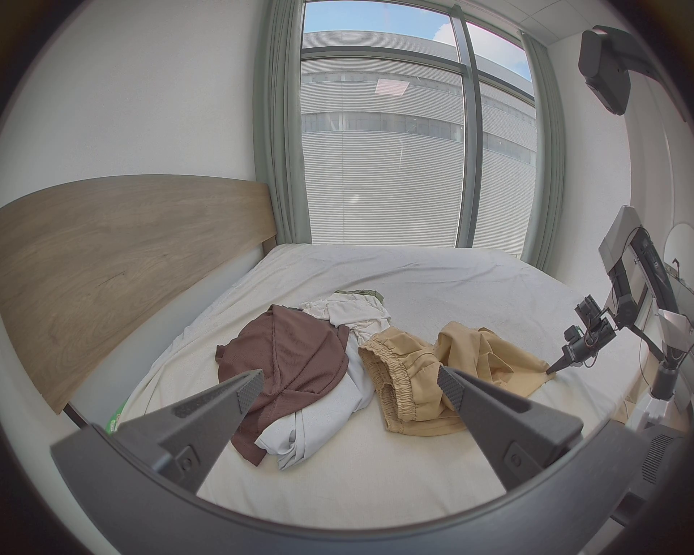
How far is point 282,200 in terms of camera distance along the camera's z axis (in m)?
1.250

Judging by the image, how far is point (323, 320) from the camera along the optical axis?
522mm

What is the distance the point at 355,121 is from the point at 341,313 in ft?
4.767

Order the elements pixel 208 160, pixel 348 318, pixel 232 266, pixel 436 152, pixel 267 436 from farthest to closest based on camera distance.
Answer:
pixel 436 152 > pixel 232 266 > pixel 208 160 > pixel 348 318 > pixel 267 436

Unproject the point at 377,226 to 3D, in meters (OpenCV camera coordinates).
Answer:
(0.243, -0.419, 1.494)

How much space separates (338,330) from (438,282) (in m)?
0.555

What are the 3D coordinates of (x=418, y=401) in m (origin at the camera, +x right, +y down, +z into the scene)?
(0.113, 0.198, 0.257)

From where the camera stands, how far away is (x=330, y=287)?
2.477ft

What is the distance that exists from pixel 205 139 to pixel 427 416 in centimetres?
121.7

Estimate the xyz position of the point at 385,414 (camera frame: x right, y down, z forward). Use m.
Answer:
(0.068, 0.251, 0.293)

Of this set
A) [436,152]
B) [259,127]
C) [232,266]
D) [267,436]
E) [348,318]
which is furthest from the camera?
[436,152]

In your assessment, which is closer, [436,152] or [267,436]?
[267,436]

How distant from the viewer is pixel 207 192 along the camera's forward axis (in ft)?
2.036

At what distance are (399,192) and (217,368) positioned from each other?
154.8 centimetres

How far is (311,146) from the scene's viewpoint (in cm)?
124.8

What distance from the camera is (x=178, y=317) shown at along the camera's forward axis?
0.494 meters

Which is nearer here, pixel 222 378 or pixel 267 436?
pixel 267 436

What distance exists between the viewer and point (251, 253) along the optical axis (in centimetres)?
112.2

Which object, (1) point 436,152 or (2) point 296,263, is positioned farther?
(1) point 436,152

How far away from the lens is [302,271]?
2.978ft

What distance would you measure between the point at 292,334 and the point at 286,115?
1.381 m

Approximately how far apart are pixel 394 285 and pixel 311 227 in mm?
962

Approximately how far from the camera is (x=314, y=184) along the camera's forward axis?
4.461 ft
